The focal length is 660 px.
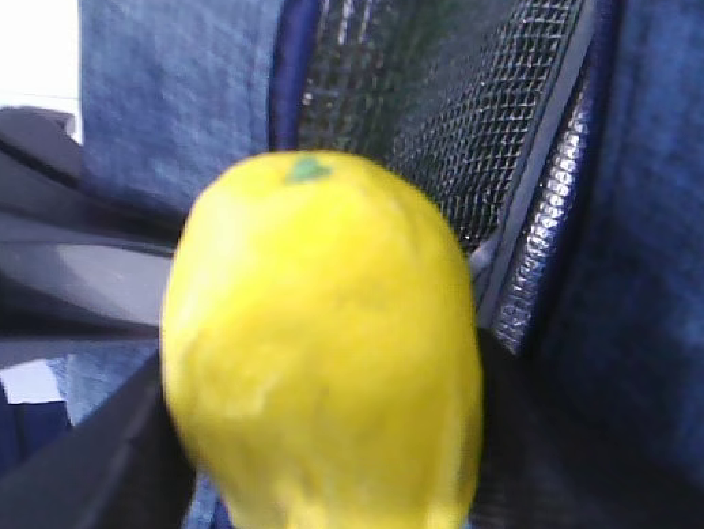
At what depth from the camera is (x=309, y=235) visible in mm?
89

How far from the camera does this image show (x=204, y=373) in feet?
0.288

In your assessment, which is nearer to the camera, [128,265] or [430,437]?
[430,437]

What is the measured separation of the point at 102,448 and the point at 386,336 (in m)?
0.037

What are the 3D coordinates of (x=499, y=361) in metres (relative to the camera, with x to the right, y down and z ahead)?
(0.023, 0.015, 0.105)

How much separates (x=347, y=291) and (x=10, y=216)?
0.334 feet

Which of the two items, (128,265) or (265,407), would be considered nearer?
(265,407)

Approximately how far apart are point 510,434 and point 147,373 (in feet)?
0.173

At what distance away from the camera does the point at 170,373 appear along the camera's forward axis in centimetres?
9.2

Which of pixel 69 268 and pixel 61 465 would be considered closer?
pixel 61 465

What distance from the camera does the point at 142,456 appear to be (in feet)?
0.281

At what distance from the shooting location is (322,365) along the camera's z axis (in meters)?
0.086

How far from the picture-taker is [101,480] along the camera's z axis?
7.4 cm

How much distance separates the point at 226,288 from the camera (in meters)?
0.088

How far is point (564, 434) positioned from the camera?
0.086m

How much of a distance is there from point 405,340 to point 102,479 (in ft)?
0.130

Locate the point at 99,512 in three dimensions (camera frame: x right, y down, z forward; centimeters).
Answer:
(-2.6, 2.6, 7.0)

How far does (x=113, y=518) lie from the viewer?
0.075 m

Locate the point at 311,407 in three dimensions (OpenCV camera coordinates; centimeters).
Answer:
(-0.5, 1.8, 8.7)

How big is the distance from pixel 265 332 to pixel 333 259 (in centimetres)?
1.3
